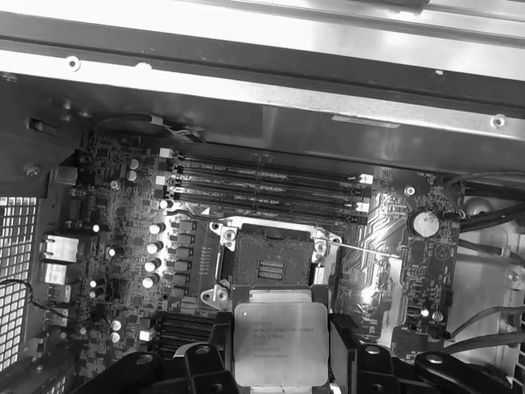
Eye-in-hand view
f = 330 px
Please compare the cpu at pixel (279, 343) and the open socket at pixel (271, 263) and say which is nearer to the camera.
the cpu
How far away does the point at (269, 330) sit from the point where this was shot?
14.8 cm
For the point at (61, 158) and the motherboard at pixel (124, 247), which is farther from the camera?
the motherboard at pixel (124, 247)
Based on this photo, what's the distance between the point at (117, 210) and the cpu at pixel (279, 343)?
17.2 cm
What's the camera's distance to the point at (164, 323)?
25.1 cm
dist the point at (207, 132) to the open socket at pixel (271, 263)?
10.9 cm
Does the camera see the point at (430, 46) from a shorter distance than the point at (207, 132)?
no
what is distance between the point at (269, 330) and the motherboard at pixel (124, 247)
15.6 cm
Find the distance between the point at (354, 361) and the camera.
10.8 cm
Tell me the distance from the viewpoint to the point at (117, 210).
25.5 cm
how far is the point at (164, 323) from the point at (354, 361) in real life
18.3 cm
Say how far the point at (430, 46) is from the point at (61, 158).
30.1 cm
